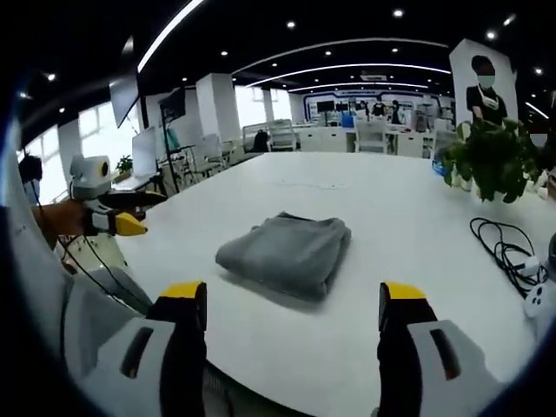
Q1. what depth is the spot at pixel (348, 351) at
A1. 15.8 cm

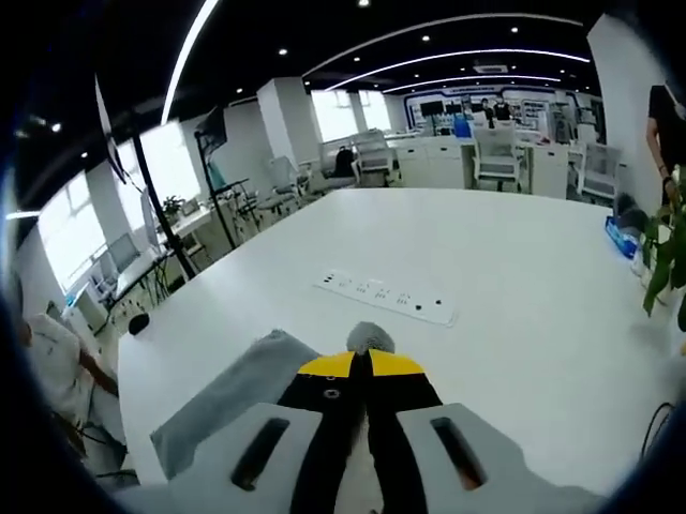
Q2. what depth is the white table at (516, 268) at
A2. 34.3 cm

